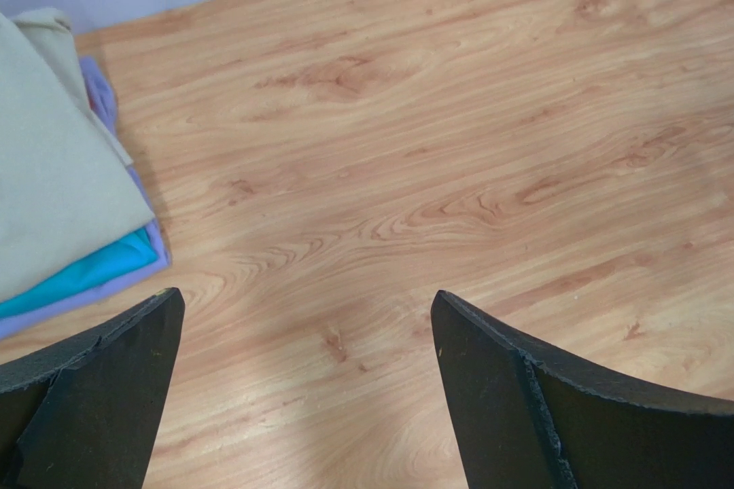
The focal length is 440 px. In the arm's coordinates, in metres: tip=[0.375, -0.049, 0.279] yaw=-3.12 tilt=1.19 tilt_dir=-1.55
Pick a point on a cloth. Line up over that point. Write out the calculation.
Cloth: at (2, 189)
Where the gripper would land: (311, 360)
Error right in the image ≈ -0.243 m
Error up in the image ≈ 0.121 m
Image right, in the arm's axes = (cos(yaw), sin(yaw)) = (cos(-3.12), sin(-3.12)) = (-1.000, -0.022)
Image up, in the arm's axes = (-sin(yaw), cos(yaw)) = (0.022, -1.000)
Move = error right · image right + error up · image up = -0.243 · (-1.000, -0.022) + 0.121 · (0.022, -1.000) = (0.246, -0.116) m
New position = tip + move = (0.375, -0.049) + (0.246, -0.116) = (0.621, -0.165) m
Length of the move = √(0.246² + (-0.116)²) = 0.272 m
Lined up already (within 0.02 m)? 0.272 ≥ 0.02, so no
